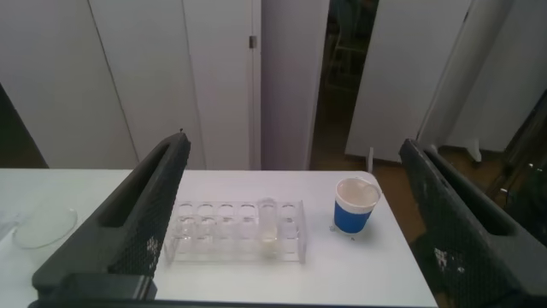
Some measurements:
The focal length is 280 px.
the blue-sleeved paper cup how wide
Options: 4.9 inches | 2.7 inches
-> 2.7 inches
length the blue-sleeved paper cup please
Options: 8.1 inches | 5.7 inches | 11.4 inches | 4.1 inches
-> 4.1 inches
